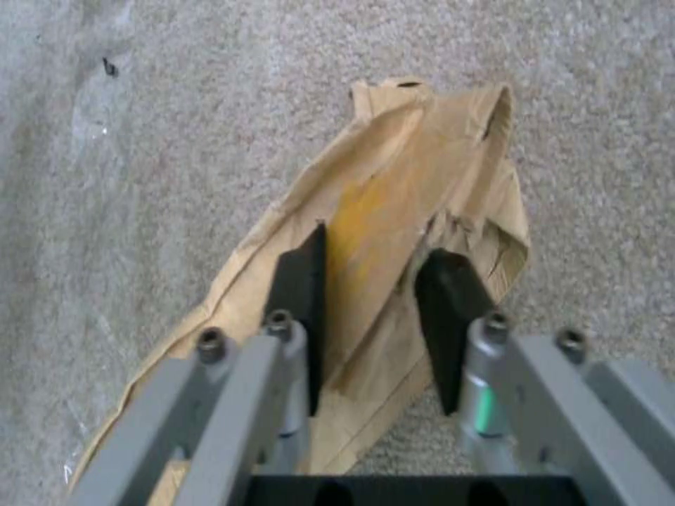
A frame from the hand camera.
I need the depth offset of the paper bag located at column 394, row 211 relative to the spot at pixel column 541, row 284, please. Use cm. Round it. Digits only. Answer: -2
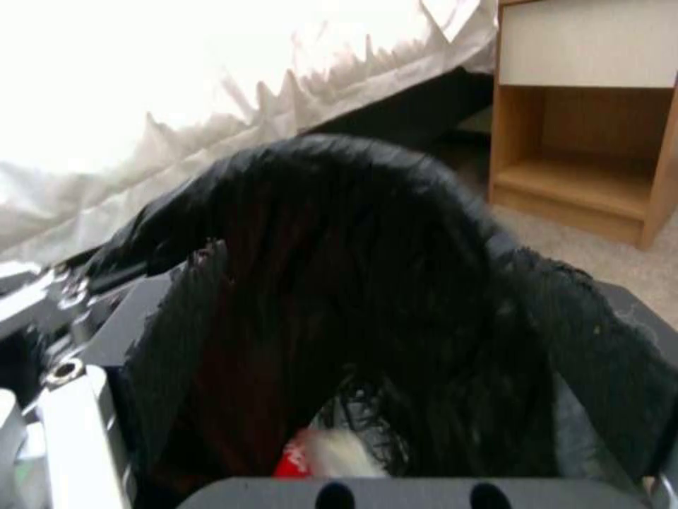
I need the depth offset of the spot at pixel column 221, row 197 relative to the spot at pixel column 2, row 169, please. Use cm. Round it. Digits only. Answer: -19
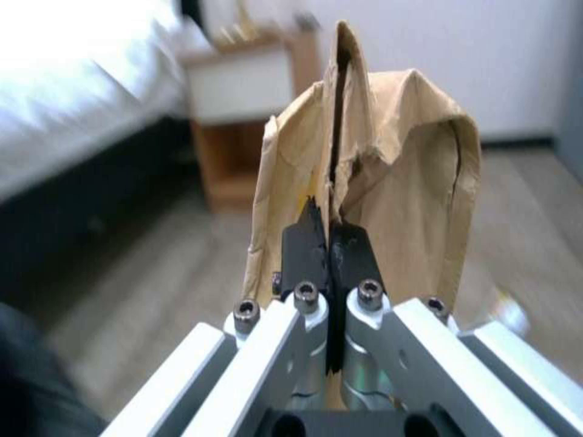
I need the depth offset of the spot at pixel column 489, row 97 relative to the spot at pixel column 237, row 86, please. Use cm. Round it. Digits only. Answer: 17
